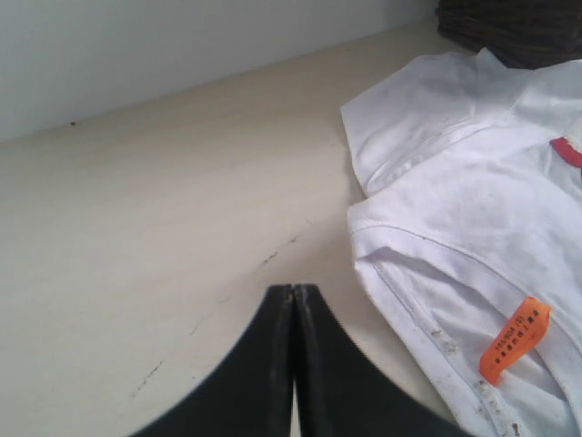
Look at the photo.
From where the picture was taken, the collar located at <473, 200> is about 31.9 cm away.
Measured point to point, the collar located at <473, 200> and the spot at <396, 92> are 19.8 cm apart.
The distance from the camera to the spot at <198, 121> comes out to 54.4 cm.
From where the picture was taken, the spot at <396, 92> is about 47.9 cm away.
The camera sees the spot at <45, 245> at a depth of 41.6 cm.
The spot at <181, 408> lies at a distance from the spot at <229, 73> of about 56.9 cm.
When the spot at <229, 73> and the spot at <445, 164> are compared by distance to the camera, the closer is the spot at <445, 164>.
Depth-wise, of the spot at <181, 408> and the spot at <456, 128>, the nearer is the spot at <181, 408>.
